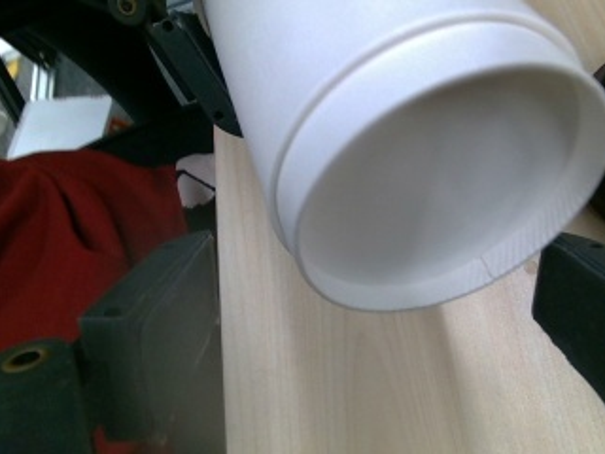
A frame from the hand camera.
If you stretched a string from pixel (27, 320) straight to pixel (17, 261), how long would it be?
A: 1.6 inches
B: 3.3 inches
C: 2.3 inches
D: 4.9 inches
A
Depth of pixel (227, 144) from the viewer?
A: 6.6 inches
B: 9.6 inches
B
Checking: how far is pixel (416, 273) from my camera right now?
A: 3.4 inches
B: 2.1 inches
A
